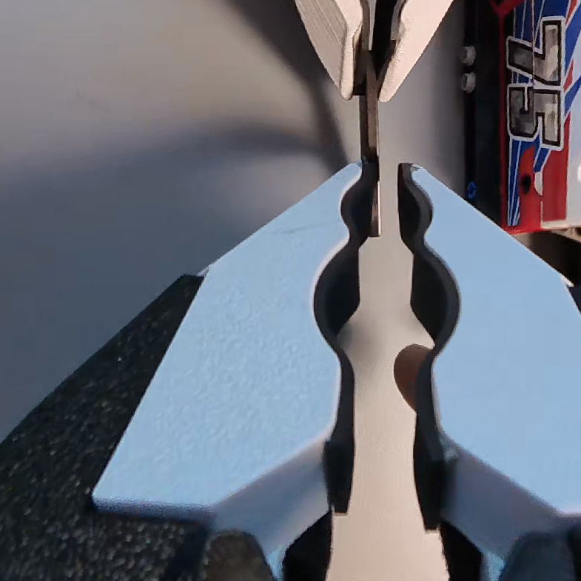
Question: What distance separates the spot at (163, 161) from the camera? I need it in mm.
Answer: The camera is 155 mm from the spot at (163, 161).

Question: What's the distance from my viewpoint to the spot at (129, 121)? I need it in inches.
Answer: Roughly 6.0 in from the viewpoint.

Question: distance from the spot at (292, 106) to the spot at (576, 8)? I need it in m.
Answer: approx 0.077 m

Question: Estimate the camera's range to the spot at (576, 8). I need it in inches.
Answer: Close to 5.1 in.

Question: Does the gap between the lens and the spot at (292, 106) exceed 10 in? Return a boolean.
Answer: False

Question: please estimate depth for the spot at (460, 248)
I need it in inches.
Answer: That's 3.9 in.

